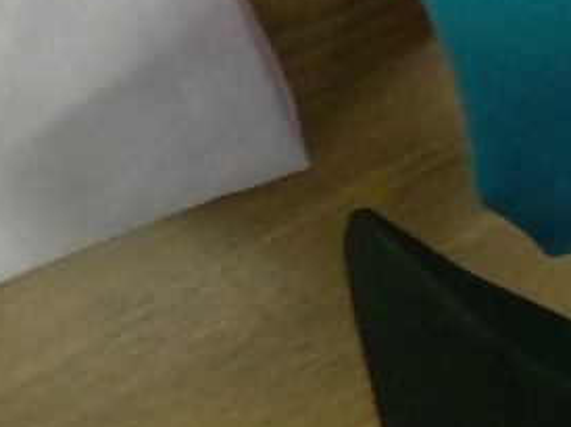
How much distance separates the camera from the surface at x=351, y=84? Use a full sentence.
The surface at x=351, y=84 lies at roughly 16.1 centimetres from the camera.
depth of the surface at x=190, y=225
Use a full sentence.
Looking through the camera, the surface at x=190, y=225 is about 17.3 centimetres away.
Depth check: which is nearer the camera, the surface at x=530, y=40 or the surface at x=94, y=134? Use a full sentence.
Comparing the surface at x=530, y=40 with the surface at x=94, y=134, the nearer to the camera is the surface at x=530, y=40.
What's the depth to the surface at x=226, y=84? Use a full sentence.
The surface at x=226, y=84 is at a depth of 16.1 centimetres.
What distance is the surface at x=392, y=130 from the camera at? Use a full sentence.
Along the camera's viewing axis, the surface at x=392, y=130 is 16.4 centimetres out.
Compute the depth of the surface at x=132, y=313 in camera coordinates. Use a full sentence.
Along the camera's viewing axis, the surface at x=132, y=313 is 18.1 centimetres out.
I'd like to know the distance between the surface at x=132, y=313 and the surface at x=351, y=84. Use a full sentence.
Taking depth into account, the surface at x=132, y=313 and the surface at x=351, y=84 are 6.9 centimetres apart.
